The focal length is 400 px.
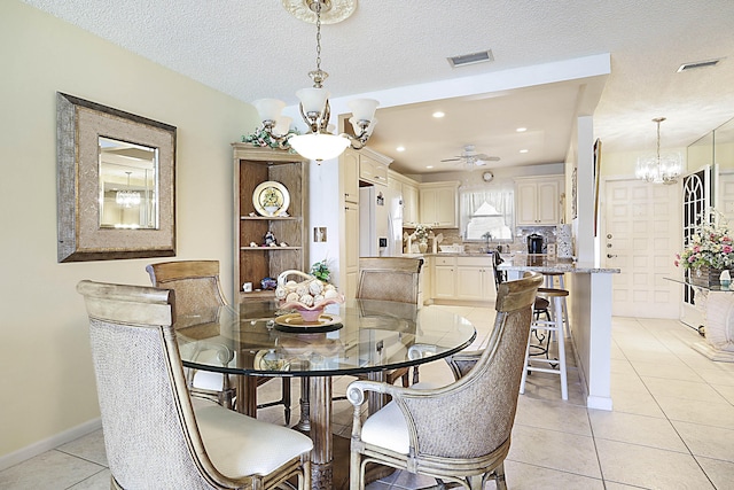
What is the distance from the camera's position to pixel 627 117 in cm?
421

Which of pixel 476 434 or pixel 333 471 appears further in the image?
pixel 333 471

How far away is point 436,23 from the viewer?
7.75 feet

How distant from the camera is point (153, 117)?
9.45ft

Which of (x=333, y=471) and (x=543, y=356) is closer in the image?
(x=333, y=471)

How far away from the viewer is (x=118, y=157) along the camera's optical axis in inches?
103

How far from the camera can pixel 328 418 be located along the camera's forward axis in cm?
158

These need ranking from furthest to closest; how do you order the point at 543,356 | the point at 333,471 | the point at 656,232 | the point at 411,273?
the point at 656,232, the point at 543,356, the point at 411,273, the point at 333,471

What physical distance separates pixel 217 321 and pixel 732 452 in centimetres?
277

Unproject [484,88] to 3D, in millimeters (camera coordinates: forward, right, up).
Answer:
(3121, 909, 1206)

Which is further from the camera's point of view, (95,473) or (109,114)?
(109,114)

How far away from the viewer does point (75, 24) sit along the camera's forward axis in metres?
2.40

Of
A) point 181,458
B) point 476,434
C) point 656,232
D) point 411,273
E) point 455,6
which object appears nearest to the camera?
point 181,458

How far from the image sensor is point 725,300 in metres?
3.86

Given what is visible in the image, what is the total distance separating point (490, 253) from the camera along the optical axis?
23.1ft

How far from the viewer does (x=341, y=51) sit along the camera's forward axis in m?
2.71

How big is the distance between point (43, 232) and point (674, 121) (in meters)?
5.67

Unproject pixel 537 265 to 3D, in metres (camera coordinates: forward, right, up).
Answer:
(3.18, 1.34, -0.16)

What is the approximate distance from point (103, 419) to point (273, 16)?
7.04ft

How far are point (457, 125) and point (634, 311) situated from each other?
388cm

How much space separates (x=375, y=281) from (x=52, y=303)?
76.2 inches

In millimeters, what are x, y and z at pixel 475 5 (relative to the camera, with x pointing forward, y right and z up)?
(2184, 586, 1296)

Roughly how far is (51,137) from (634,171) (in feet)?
21.7
